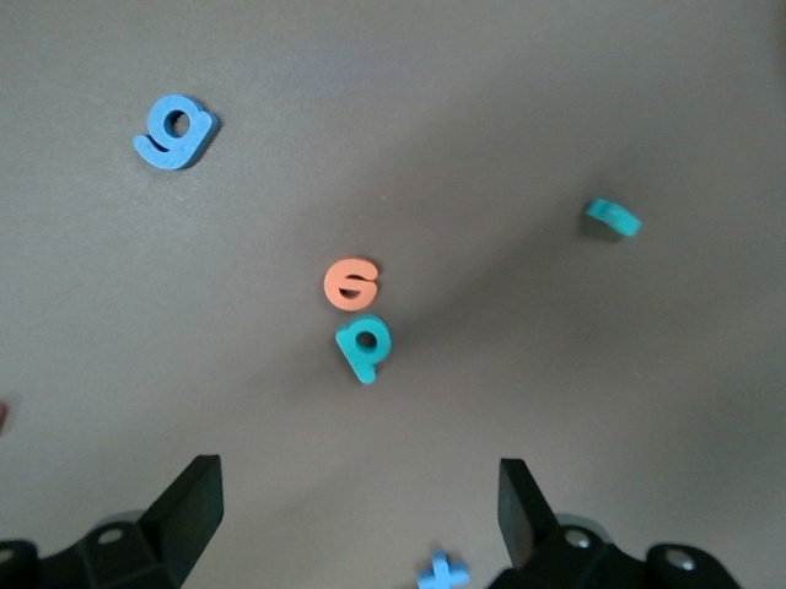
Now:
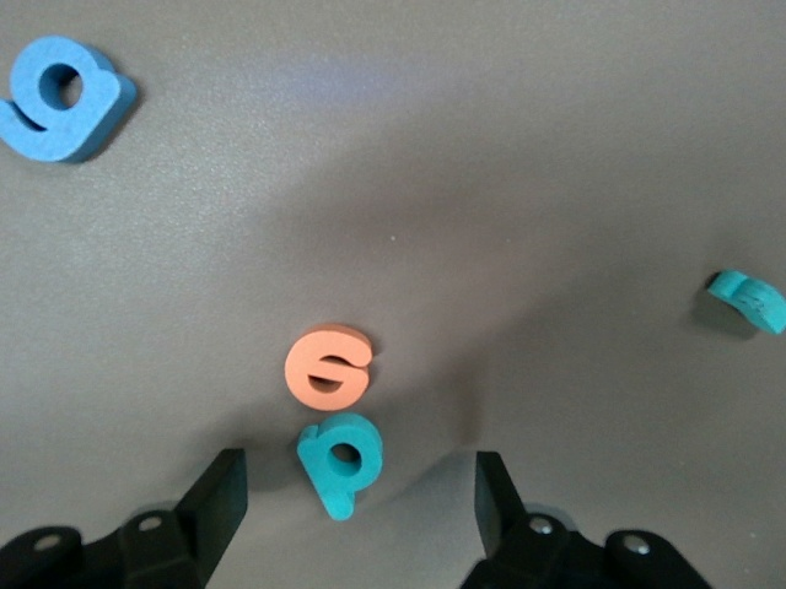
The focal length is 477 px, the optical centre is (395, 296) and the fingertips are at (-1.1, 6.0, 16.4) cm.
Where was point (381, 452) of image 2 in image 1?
[389, 336]
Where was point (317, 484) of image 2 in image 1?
[350, 359]
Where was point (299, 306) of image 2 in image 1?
[328, 246]
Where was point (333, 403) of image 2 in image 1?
[356, 305]
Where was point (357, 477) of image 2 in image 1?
[376, 354]
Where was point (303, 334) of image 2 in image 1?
[333, 263]
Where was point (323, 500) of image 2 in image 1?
[355, 370]
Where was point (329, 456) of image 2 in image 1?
[356, 341]
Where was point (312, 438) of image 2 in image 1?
[344, 330]
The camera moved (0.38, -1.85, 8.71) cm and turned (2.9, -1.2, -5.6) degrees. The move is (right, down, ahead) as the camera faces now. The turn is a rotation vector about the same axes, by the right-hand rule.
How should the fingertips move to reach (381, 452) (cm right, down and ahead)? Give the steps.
In image 1: (389, 336)
Lens distortion: small
With the camera's turn undone = (389, 336) rotated by (-2.9, 1.2, 5.6) degrees = (394, 360)
Disparity in y = 360 - 452 = -92 px
Pixels from centre = 360 - 296 = 64 px
Depth = (focal length * move down - pixels from centre * move ahead) / disparity = (477 * (-1.85) - 64 * 8.71) / (-92) = (-882.45 - 557.44) / (-92) = -1439.89 / (-92) = 15.7 cm
Right of the camera = (x - centre x) * depth / focal length = (381 - 395) * 15.7 / 477 = -0.5 cm
Down from the camera = (y - centre y) * depth / focal length = (452 - 296) * 15.7 / 477 = 5.1 cm
From the fingertips = (right, down, depth) - fingertips = (-0.5, 5.1, 15.7) - (-1.1, 6.0, 16.4) = (0.6, -0.9, -0.7) cm
Would the fingertips close on that exact spot? yes
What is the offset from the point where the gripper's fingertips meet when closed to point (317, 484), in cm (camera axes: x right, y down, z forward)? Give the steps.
In image 1: (350, 359)
Lens distortion: small
With the camera's turn undone = (350, 359) rotated by (-2.9, 1.2, 5.6) degrees = (353, 379)
Disparity in y = 379 - 484 = -105 px
Pixels from centre = 379 - 296 = 83 px
Depth = (focal length * move down - pixels from centre * move ahead) / disparity = (477 * (-1.85) - 83 * 8.71) / (-105) = (-882.45 - 722.93) / (-105) = -1605.38 / (-105) = 15.3 cm
Right of the camera = (x - centre x) * depth / focal length = (317 - 395) * 15.3 / 477 = -2.5 cm
Down from the camera = (y - centre y) * depth / focal length = (484 - 296) * 15.3 / 477 = 6.0 cm
From the fingertips = (right, down, depth) - fingertips = (-2.5, 6.0, 15.3) - (-1.1, 6.0, 16.4) = (-1.4, 0.0, -1.1) cm
Would the fingertips close on that exact spot? yes
